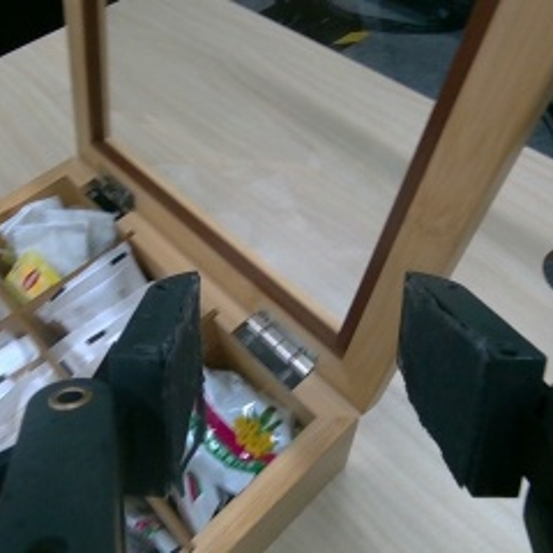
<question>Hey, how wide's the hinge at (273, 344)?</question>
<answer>around 16 mm</answer>
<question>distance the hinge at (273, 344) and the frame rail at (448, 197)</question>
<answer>around 110 mm</answer>
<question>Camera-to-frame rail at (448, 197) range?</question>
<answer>around 140 mm</answer>
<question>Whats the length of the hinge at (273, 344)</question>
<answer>around 38 mm</answer>
